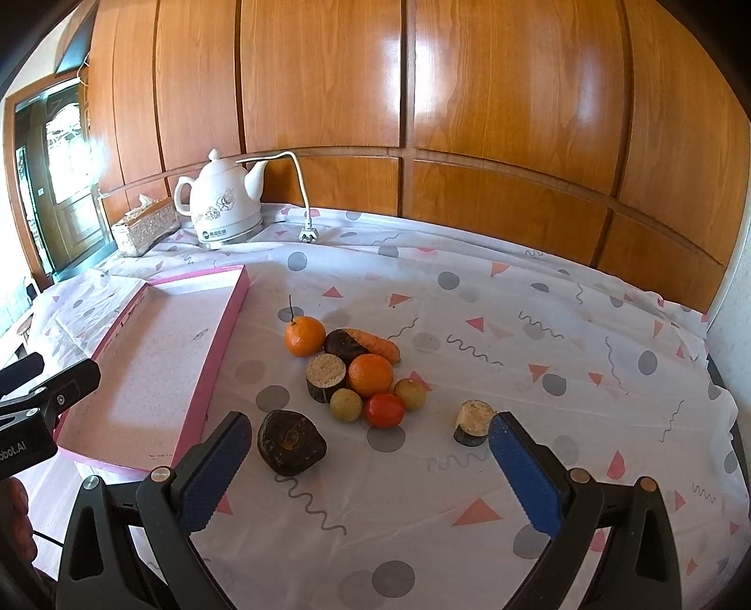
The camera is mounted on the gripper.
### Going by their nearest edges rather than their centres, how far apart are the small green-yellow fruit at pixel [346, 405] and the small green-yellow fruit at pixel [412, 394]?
Around 3.1 cm.

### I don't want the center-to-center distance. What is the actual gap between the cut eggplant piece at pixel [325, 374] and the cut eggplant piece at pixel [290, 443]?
Around 3.2 cm.

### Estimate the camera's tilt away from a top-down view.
Around 54°.

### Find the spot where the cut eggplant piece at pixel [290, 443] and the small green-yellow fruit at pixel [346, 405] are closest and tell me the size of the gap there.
Around 2.5 cm.

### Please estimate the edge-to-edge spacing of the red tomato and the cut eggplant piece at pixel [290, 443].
Around 4.0 cm.

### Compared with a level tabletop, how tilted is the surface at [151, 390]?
Around 2°.

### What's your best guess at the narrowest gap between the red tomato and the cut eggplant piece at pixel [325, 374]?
Around 2.6 cm.

